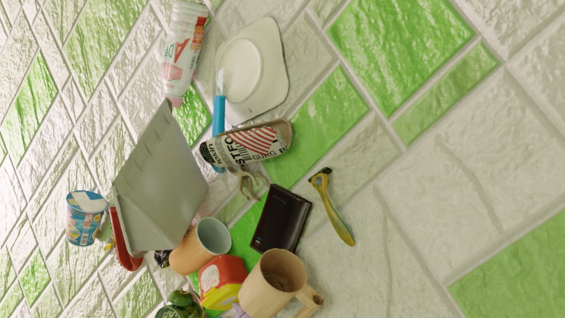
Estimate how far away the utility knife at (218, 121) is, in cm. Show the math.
Edges: (219, 69), (218, 172)
True size parallel to the image plane ~ 18.8 cm
Size in pixels = sqrt((219 - 218)**2 + (172 - 69)**2) = 103 px
Focal length ~ 630 px
Distance from the camera = focal length * true size / size in pixels = 630 * 18.8 / 103 = 115.0 cm
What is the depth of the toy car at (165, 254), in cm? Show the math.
Edges: (153, 255), (190, 230)
True size parallel to the image plane ~ 9.0 cm
Size in pixels = sqrt((190 - 153)**2 + (255 - 230)**2) = 45 px
Distance from the camera = focal length * true size / size in pixels = 630 * 9.0 / 45 = 126.0 cm
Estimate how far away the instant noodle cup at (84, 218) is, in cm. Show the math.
Edges: (85, 190), (85, 246)
True size parallel to the image plane ~ 13.2 cm
Size in pixels = 246 - 190 = 56 px
Distance from the camera = focal length * true size / size in pixels = 630 * 13.2 / 56 = 148.5 cm
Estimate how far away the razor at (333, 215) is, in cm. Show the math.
Edges: (315, 172), (354, 244)
True size parallel to the image plane ~ 12.9 cm
Size in pixels = sqrt((354 - 315)**2 + (244 - 172)**2) = 82 px
Distance from the camera = focal length * true size / size in pixels = 630 * 12.9 / 82 = 99.1 cm
